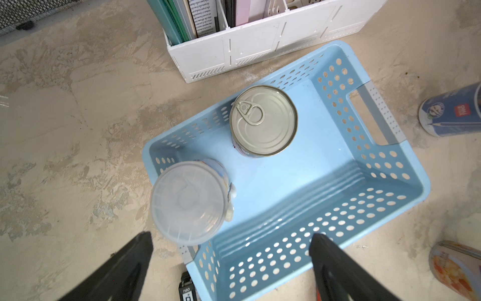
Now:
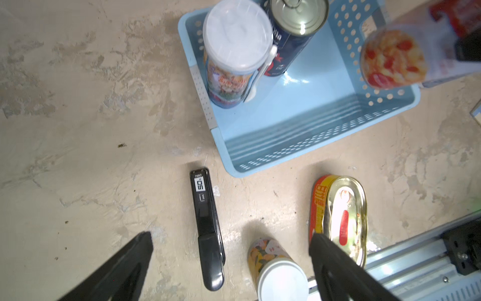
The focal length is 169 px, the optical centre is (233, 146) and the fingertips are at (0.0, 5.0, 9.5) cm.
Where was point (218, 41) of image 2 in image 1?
[167, 217]
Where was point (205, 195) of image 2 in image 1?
out of view
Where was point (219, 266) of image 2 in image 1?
out of view
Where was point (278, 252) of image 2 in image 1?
out of view
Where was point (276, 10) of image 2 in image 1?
[238, 130]
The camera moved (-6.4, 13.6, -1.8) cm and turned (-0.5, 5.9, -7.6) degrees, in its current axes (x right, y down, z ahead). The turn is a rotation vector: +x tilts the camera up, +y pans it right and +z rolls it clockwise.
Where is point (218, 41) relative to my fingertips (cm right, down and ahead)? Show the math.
Same point in image 1: (167, 217)
Lens distortion: small
With the camera's turn undone = (167, 217) rotated by (0.5, -5.9, 7.6) degrees = (137, 208)
Disparity in y = 208 - 41 = 167 px
Pixels from centre = 208 - 146 = 62 px
Depth = (focal length · move down - pixels from centre · move ahead) / disparity = (169 · 13.6 - 62 · (-1.8)) / 167 = (2298.4 - (-111.6)) / 167 = 2410 / 167 = 14.4 cm
Right of the camera ≈ -1.3 cm
Down from the camera ≈ -8.4 cm
From the fingertips = (right, down, depth) - fingertips = (-1.3, -8.4, 14.4) - (0.0, 5.0, 9.5) = (-1.3, -13.4, 4.9) cm
Between the fingers? no
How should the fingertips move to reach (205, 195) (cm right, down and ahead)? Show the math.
Same point in image 1: out of view, so can't triangulate
Depth by eye ≈ 24.1 cm
Right of the camera ≈ -4.1 cm
Down from the camera ≈ 6.5 cm
From the fingertips = (right, down, depth) - fingertips = (-4.1, 6.5, 24.1) - (0.0, 5.0, 9.5) = (-4.1, 1.5, 14.6) cm
Between the fingers? no
